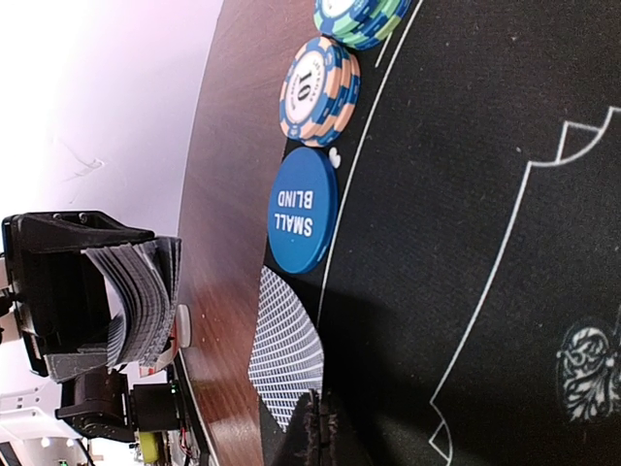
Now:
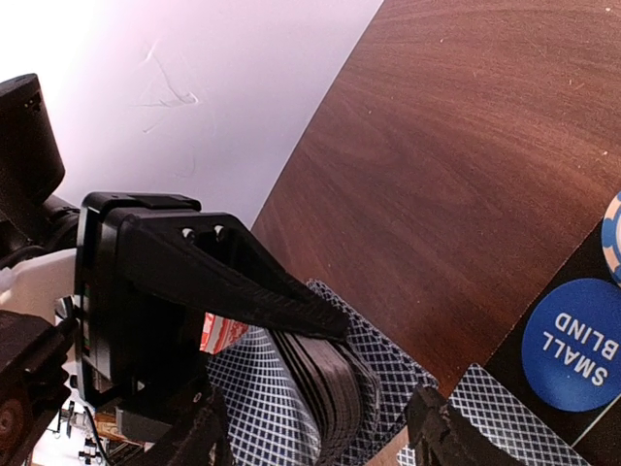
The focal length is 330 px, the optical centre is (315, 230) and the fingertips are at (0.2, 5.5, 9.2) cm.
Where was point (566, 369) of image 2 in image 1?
[290, 235]
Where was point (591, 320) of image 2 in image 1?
[294, 184]
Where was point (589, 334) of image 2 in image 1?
[295, 196]
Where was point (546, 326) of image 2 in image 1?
[275, 209]
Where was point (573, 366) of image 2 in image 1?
[293, 229]
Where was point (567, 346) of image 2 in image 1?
[286, 215]
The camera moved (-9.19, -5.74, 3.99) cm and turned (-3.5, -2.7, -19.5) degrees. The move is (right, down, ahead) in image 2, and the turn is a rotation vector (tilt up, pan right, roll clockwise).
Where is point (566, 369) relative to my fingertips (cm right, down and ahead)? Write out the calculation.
Same point in image 1: (290, 235)
Lens distortion: too large to triangulate
Estimated depth ≈ 8.6 cm
Right of the camera ≈ 8.9 cm
Down from the camera ≈ 4.9 cm
Offset = (right, down, depth) − fingertips = (8.9, 4.9, 8.6) − (0.2, 5.5, 9.2) = (8.7, -0.6, -0.6) cm
Is that point where the fingertips would close? no
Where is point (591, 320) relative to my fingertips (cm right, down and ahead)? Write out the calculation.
Same point in image 1: (294, 184)
Lens distortion: too large to triangulate
Estimated depth ≈ 8.4 cm
Right of the camera ≈ 9.7 cm
Down from the camera ≈ 3.2 cm
Offset = (right, down, depth) − fingertips = (9.7, 3.2, 8.4) − (0.2, 5.5, 9.2) = (9.5, -2.3, -0.8) cm
Is that point where the fingertips would close? no
